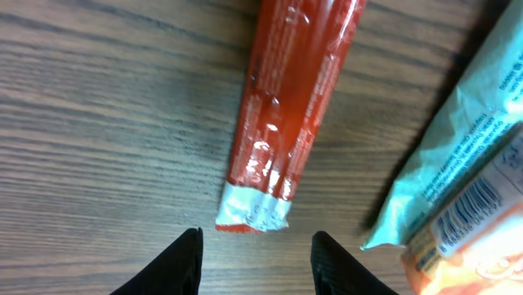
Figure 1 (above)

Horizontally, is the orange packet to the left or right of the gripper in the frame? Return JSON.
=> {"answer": "right"}
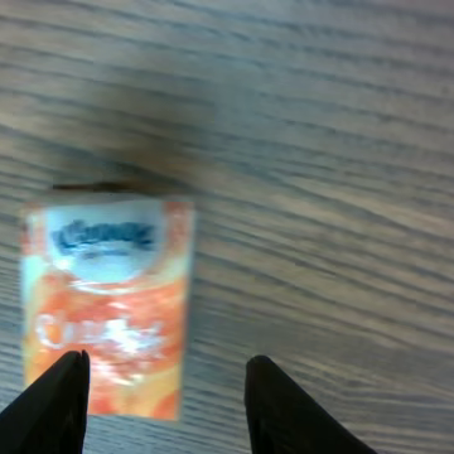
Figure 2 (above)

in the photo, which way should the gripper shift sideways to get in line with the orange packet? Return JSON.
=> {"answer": "left"}
